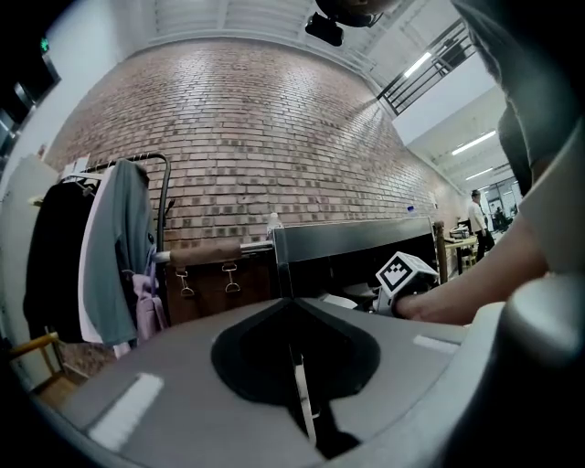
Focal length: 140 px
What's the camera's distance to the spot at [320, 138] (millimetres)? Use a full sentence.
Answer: The spot at [320, 138] sits 1088 mm from the camera.
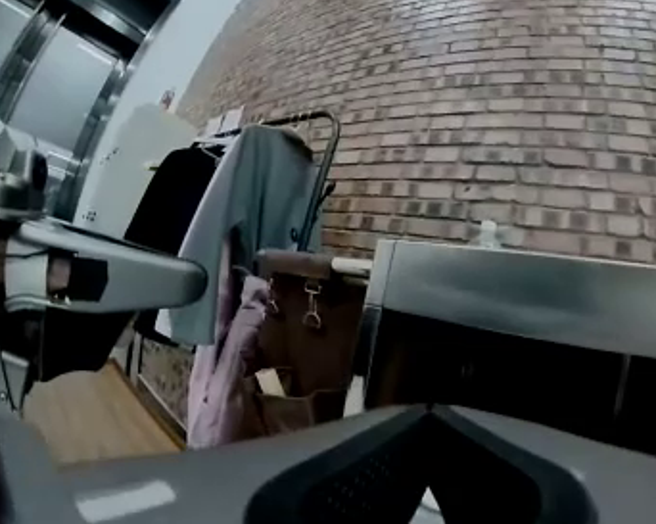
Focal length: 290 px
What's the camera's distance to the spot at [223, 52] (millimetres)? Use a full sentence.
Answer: The spot at [223, 52] sits 2386 mm from the camera.
